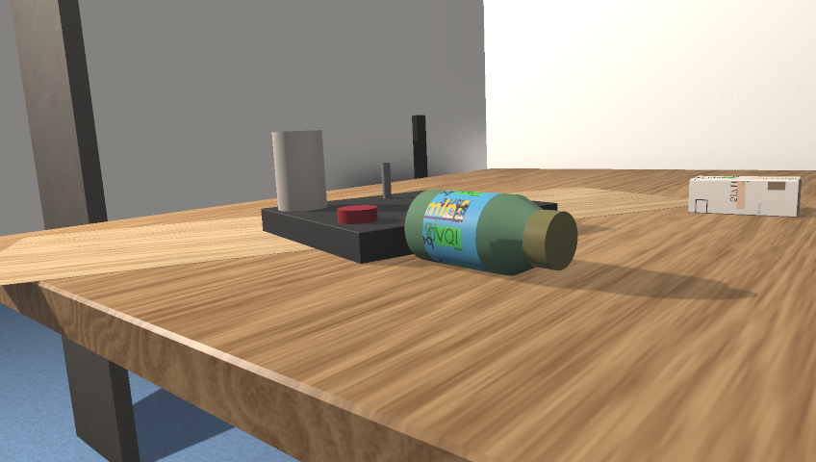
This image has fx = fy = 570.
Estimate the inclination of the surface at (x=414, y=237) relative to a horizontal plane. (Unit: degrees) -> 81
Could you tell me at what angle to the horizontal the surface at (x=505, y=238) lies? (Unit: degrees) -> 84
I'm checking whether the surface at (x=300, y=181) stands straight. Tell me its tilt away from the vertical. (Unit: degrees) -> 0
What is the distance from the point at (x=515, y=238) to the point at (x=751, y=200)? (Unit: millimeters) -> 289
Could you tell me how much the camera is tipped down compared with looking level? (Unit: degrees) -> 10
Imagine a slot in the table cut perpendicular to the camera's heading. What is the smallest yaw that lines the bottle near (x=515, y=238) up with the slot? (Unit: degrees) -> 47
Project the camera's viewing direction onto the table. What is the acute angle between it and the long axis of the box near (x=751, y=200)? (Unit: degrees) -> 52
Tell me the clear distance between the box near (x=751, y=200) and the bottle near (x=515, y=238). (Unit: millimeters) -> 242
